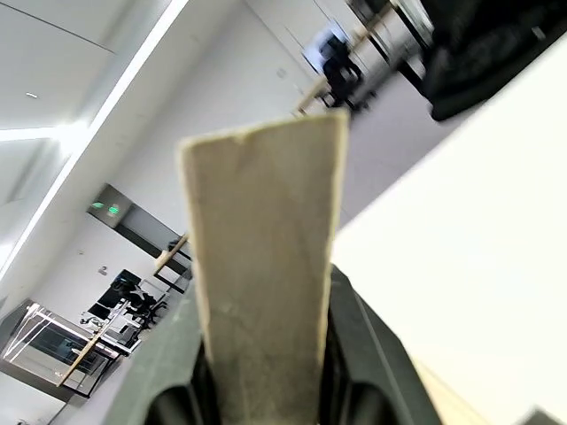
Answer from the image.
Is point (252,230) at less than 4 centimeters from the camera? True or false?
False

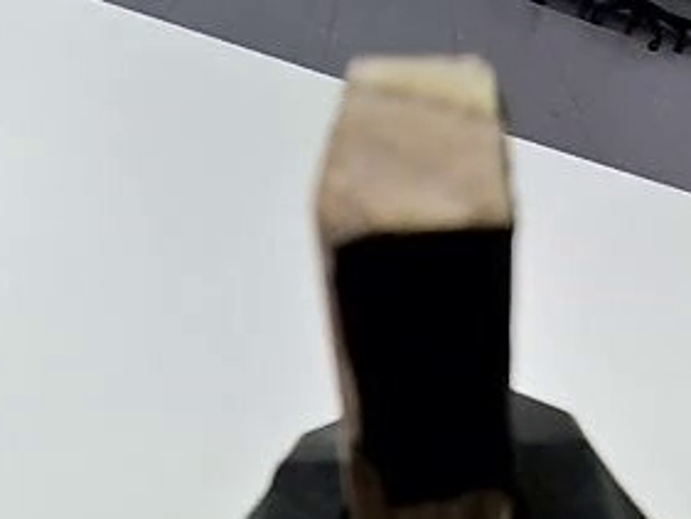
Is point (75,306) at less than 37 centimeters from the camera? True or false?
True

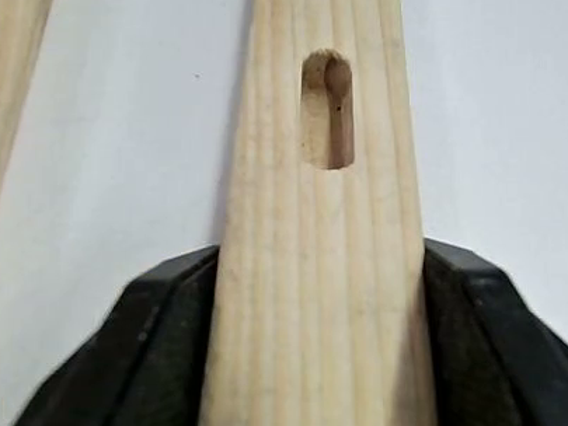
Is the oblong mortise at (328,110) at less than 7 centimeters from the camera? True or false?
False

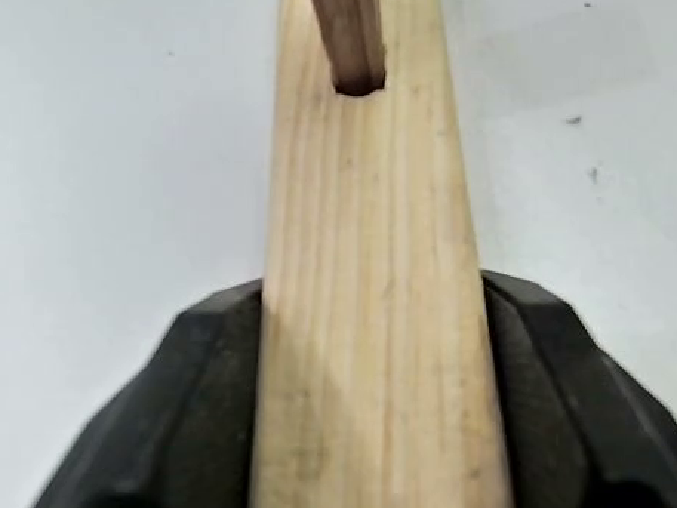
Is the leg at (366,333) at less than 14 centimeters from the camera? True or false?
True

